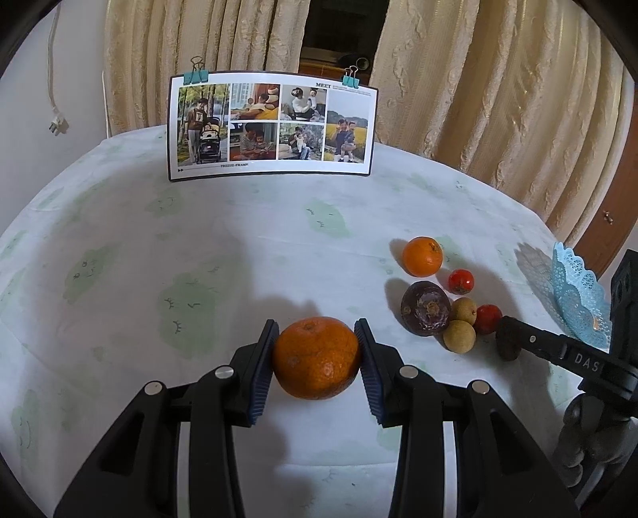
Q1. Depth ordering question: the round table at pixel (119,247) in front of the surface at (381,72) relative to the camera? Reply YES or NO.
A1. YES

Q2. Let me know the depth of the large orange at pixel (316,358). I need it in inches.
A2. 3.5

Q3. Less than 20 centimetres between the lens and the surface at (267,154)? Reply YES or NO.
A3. NO

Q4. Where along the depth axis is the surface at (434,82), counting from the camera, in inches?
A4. 17.6

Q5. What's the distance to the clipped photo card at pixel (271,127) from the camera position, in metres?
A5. 0.282

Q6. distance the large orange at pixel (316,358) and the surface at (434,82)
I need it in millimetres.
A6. 684

